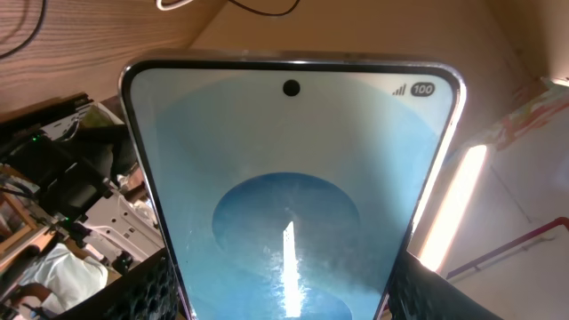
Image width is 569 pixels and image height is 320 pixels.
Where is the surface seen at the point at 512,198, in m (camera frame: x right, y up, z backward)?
(1.586, -0.265, -1.989)

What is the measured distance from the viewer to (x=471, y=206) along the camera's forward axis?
6.735 ft

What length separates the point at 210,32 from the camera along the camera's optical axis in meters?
0.813

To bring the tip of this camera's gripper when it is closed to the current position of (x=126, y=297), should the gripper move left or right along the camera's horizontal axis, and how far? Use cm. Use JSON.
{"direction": "left", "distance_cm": 3.4}

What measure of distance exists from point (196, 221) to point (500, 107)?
3.263 feet

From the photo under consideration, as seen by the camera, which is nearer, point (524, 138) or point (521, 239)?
point (521, 239)

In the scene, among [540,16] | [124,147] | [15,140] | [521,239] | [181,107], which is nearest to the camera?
[181,107]

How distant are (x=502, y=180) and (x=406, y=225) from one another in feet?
8.343

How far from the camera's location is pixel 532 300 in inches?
67.31

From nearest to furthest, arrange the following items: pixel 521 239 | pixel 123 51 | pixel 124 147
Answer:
pixel 123 51 < pixel 124 147 < pixel 521 239

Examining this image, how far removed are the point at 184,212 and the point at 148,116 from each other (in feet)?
0.087

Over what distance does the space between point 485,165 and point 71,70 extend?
2598mm

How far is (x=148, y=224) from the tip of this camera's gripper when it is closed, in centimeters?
42.5

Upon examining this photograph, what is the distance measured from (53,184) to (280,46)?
2.005 feet

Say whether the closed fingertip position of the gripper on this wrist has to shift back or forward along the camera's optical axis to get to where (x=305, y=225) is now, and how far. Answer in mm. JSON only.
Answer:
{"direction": "back", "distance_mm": 18}

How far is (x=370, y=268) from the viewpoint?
85mm

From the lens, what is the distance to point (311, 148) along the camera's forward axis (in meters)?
0.066

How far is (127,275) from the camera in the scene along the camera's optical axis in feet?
0.230

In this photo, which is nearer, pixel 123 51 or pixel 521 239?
pixel 123 51

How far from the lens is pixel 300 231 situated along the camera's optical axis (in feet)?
0.255

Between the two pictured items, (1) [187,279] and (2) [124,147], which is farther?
(2) [124,147]

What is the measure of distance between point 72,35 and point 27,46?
0.058 meters

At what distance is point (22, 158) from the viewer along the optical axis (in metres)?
0.412

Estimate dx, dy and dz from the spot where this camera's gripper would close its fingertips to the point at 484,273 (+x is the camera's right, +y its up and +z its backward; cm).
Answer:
(135.4, -73.0, -183.6)

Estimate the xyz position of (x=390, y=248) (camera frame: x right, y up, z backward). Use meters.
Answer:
(0.030, -0.025, -0.081)

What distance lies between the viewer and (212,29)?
81.0 centimetres

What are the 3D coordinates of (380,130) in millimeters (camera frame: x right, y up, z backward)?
(21, 7, -63)
